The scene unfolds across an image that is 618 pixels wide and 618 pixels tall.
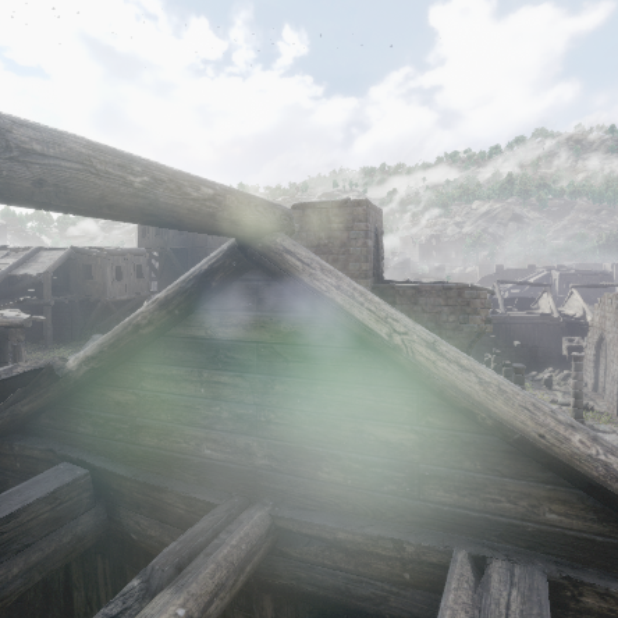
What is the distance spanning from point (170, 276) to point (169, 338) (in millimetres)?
35755

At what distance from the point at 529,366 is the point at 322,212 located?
24.5 meters

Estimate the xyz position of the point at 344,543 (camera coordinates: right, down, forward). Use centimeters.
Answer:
(28, 194, 402)

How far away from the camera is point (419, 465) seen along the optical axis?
3.90 m

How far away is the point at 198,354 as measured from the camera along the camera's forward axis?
4.63 meters

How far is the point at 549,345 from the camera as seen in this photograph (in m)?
43.5

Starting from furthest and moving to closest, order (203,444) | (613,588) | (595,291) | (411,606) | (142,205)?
1. (595,291)
2. (203,444)
3. (411,606)
4. (613,588)
5. (142,205)

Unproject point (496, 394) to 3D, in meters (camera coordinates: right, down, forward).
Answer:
(1.39, 0.62, 3.52)

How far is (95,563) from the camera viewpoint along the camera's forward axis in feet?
18.2

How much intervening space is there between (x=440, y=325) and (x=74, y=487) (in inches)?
837

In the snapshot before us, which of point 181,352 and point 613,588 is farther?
point 181,352

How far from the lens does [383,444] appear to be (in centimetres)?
399

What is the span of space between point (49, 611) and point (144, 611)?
4245mm

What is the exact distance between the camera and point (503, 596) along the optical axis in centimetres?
320

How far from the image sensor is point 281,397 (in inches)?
170

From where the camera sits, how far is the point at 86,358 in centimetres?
493

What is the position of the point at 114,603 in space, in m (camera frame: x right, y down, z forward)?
(-1.33, 1.98, 3.20)

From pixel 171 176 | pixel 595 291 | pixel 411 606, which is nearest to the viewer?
pixel 171 176

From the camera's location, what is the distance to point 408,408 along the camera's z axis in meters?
3.90

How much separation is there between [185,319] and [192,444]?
1282 mm

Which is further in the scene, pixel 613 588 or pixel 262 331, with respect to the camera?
pixel 262 331

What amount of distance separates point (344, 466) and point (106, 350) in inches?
109
